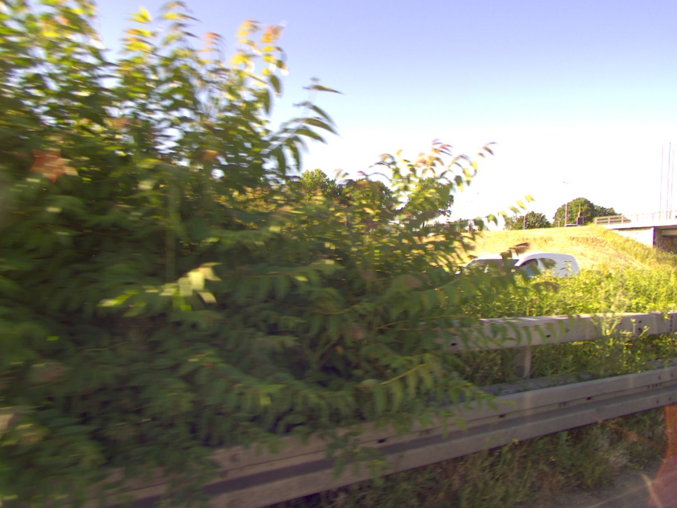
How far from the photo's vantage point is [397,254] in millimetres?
2880

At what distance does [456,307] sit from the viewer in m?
2.41

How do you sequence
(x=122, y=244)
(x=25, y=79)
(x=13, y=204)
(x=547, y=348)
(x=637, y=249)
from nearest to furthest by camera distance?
(x=13, y=204)
(x=122, y=244)
(x=25, y=79)
(x=547, y=348)
(x=637, y=249)

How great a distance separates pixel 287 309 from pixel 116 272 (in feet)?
2.21

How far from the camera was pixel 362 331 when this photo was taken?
2211 millimetres

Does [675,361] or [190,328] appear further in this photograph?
[675,361]

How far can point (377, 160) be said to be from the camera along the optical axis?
284 cm

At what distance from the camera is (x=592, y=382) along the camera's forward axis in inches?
143

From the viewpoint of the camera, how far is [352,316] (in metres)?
2.11

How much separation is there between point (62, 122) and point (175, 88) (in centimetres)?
55

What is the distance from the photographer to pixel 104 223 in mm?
1814

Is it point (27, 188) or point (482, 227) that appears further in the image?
point (482, 227)

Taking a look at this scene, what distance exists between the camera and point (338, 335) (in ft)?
7.87

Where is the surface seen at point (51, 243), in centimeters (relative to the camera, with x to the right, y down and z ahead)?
(-105, -4, 167)

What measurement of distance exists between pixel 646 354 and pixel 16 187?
5.14 m

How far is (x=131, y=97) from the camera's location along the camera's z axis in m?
2.17

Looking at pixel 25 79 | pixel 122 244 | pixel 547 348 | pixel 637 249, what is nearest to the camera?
pixel 122 244

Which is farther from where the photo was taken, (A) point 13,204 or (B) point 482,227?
(B) point 482,227

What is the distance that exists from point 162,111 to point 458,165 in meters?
1.56

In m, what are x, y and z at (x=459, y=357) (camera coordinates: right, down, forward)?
(0.58, 0.49, 2.40)

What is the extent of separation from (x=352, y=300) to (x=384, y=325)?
439 millimetres

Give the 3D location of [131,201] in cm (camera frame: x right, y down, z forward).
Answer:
(-90, -22, 204)

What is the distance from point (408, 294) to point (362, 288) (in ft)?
1.22
